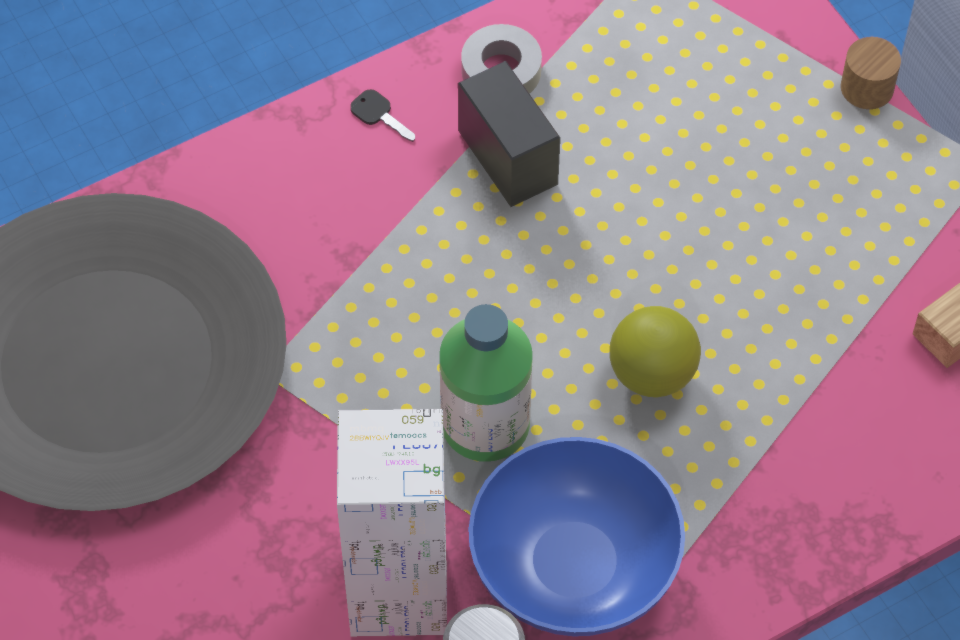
Is the breadth of the cylinder seen at 870,72 smaller than 0.094 meters?

Yes.

Planning a pinch grasp: is the bottle narrower than the 0.033 meters finger gap?

No.

Calculate the distance from the key seen at 377,112 to the block seen at 508,133.

About 0.14 meters.

Need the block seen at 508,133's length.

About 0.10 meters.

